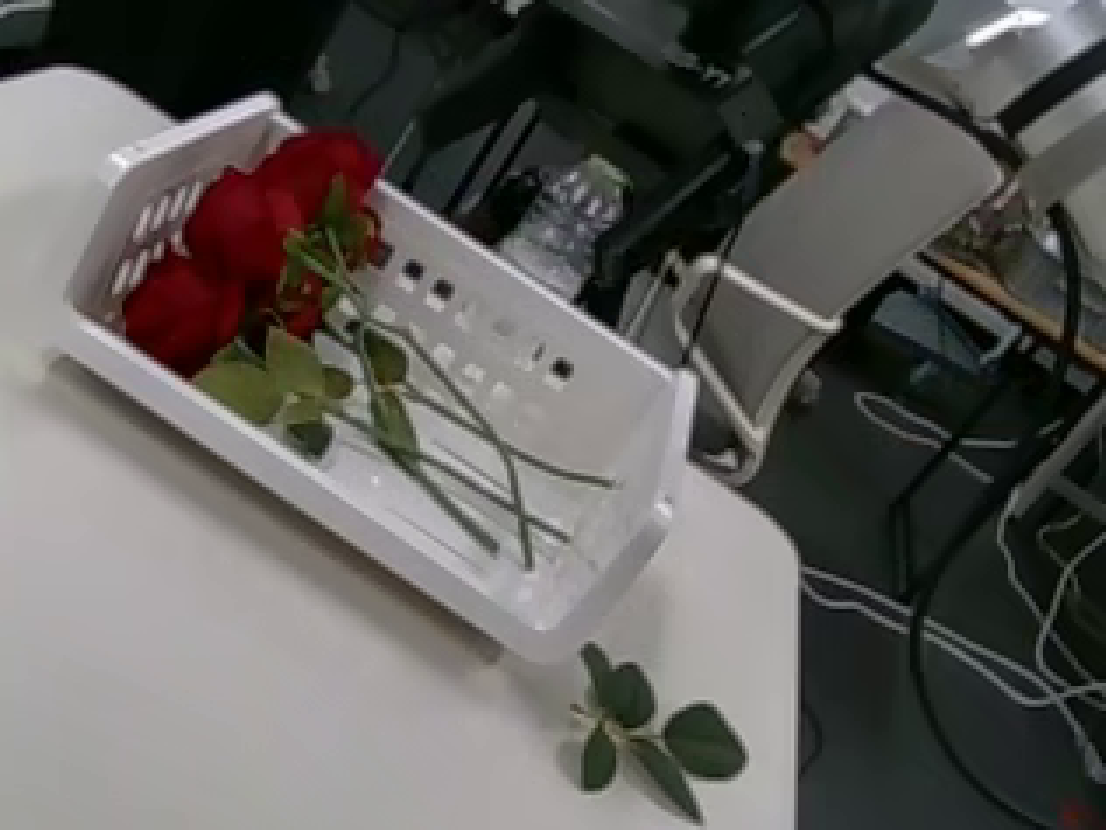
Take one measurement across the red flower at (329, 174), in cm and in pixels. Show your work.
Physical size ≈ 6.0 cm
Edge pixels: (293, 138), (360, 205)
Apparent size = √((360 - 293)² + (205 - 138)²) = 95 px
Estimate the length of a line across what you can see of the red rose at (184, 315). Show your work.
Physical size ≈ 6.1 cm
Edge pixels: (135, 291), (229, 338)
Apparent size = √((229 - 135)² + (338 - 291)²) = 105 px
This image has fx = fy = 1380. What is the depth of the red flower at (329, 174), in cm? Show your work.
Depth = focal length · physical size / apparent size = 1380 · 6.0 / 95 = 87.2 cm
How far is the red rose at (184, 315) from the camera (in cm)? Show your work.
Depth = focal length · physical size / apparent size = 1380 · 6.1 / 105 = 80.2 cm
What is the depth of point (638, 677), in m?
0.81
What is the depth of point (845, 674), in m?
2.67
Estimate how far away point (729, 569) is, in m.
1.02
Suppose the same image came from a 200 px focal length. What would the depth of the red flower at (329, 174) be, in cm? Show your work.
Depth = focal length · physical size / apparent size = 200 · 6.0 / 95 = 12.6 cm
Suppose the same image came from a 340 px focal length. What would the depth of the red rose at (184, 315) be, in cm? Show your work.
Depth = focal length · physical size / apparent size = 340 · 6.1 / 105 = 19.8 cm
